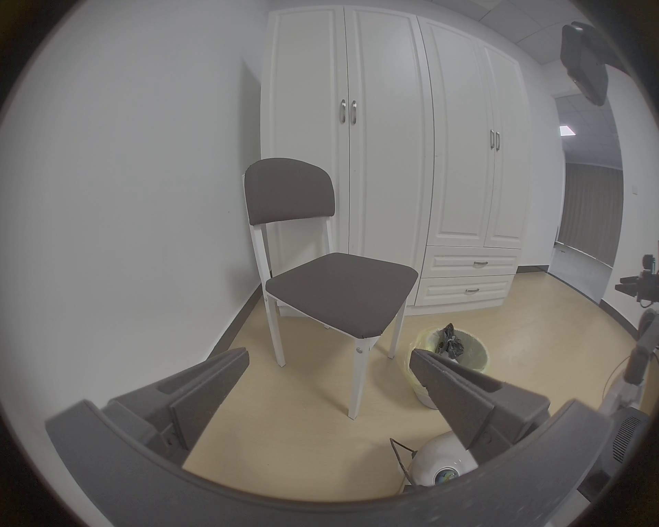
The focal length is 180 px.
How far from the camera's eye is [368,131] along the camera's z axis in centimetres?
65.4

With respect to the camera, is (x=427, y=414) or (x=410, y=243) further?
(x=410, y=243)

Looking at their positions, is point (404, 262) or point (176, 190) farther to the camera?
point (404, 262)

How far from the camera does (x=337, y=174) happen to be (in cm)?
73.0

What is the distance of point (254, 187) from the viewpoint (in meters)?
0.45

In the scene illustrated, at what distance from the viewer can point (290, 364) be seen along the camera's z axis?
0.71 meters

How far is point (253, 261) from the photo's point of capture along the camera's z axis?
1.11 meters

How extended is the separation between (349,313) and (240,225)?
861 mm

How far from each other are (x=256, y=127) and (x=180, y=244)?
1.00m

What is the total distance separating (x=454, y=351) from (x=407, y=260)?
50.3 cm

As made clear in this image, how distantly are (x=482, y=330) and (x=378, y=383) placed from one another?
2.415ft

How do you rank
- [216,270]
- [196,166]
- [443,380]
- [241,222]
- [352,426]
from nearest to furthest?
[443,380]
[352,426]
[196,166]
[216,270]
[241,222]

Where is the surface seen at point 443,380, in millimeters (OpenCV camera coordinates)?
(50, 51, 60)

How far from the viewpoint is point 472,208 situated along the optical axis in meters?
0.75

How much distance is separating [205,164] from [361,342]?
881 mm

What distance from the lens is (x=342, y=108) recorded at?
61.5 centimetres

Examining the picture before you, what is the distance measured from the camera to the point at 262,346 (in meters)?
0.81

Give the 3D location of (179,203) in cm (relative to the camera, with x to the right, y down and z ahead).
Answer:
(-53.8, -21.9, 50.3)

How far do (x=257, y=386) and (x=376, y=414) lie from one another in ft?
1.51

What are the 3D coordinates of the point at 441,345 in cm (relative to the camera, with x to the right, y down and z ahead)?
(39.4, 28.5, 52.9)

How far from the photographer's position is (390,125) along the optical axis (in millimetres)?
637

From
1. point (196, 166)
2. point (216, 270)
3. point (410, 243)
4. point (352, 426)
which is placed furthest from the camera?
point (410, 243)

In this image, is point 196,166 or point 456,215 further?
point 456,215
